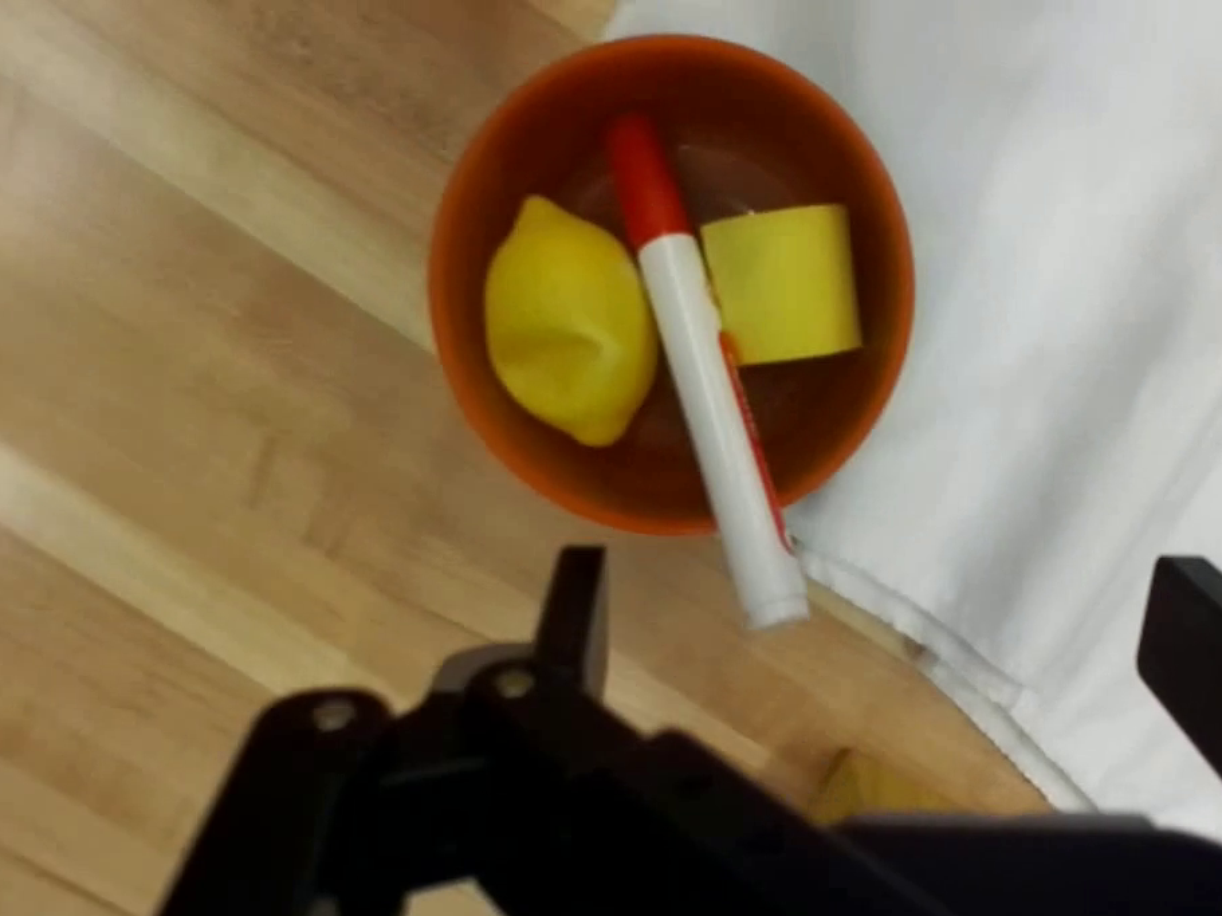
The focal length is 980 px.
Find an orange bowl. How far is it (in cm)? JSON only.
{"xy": [885, 270], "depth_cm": 24.5}
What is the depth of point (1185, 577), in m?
0.148
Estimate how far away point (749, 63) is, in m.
0.230
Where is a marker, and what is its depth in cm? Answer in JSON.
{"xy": [703, 373], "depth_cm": 24.4}
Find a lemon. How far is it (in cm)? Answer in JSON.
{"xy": [574, 323], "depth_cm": 24.5}
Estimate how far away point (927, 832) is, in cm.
9.4
